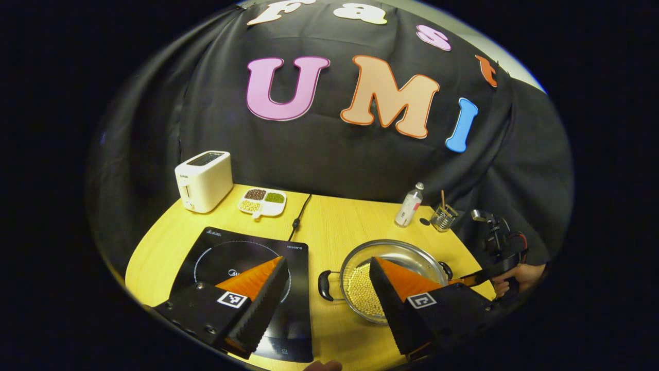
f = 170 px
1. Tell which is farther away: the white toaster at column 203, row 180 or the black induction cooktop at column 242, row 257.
The white toaster
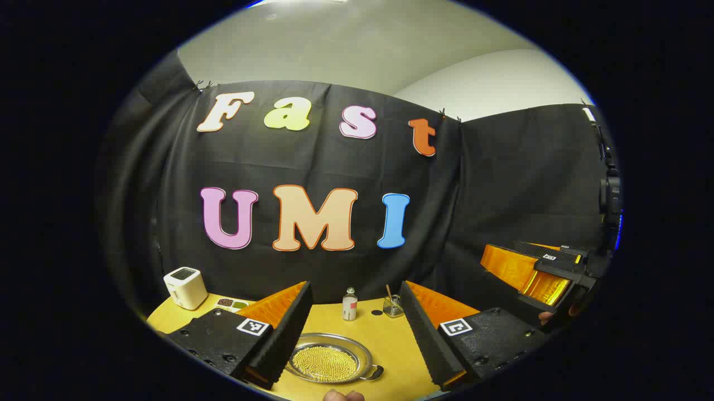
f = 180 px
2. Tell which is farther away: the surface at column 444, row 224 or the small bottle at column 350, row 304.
The surface at column 444, row 224
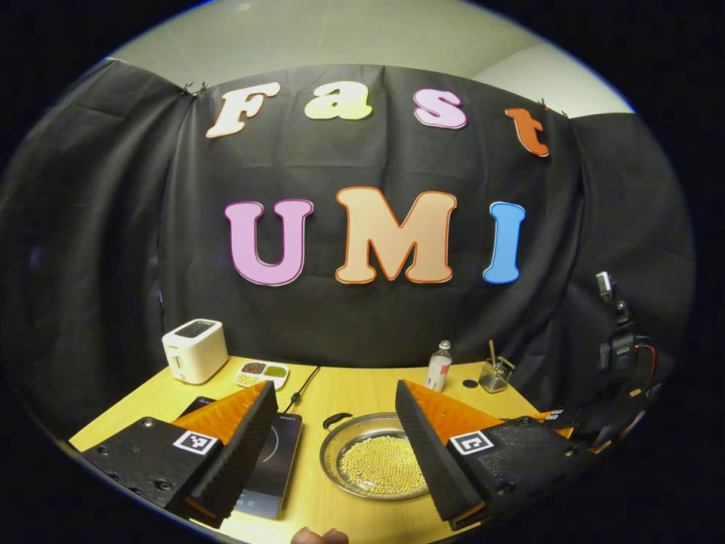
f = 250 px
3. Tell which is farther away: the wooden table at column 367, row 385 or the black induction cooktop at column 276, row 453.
The wooden table
